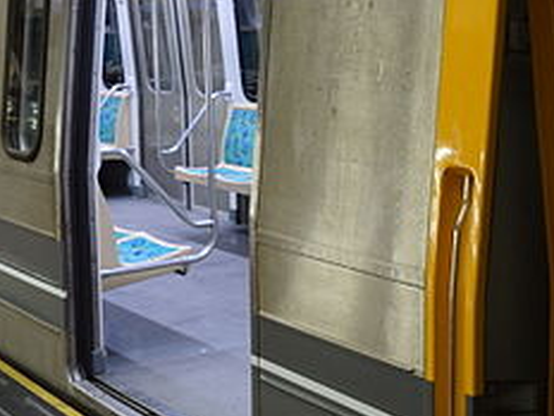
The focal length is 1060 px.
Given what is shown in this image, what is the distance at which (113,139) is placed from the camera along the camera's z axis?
29.9 ft

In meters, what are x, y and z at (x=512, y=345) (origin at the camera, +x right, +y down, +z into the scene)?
(0.59, 0.34, 2.74)

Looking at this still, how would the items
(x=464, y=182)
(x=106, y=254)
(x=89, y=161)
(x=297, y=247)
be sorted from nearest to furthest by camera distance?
(x=464, y=182) → (x=297, y=247) → (x=89, y=161) → (x=106, y=254)

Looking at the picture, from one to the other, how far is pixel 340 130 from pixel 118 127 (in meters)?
6.44

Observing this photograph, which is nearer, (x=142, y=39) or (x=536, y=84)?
(x=536, y=84)

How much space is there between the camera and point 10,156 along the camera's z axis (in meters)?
4.54

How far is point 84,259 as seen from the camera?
14.1ft

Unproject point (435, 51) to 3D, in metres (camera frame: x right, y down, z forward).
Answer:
(0.37, -0.37, 2.52)

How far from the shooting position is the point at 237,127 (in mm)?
8221

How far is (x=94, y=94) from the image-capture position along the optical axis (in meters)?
4.17

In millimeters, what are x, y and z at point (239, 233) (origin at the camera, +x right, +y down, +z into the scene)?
(-287, 188, 8080)

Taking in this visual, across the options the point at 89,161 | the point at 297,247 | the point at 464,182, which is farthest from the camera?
the point at 89,161

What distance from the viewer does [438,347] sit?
2.56m

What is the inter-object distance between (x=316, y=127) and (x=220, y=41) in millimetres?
5634

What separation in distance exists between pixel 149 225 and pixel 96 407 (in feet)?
14.0

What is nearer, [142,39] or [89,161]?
[89,161]

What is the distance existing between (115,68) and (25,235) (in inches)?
212

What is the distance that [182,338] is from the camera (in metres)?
5.45

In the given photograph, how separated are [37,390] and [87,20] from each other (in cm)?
161

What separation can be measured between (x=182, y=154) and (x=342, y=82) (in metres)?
6.18

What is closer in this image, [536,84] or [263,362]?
[536,84]

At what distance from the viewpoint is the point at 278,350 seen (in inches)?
123

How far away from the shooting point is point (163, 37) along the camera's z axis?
8.83 m
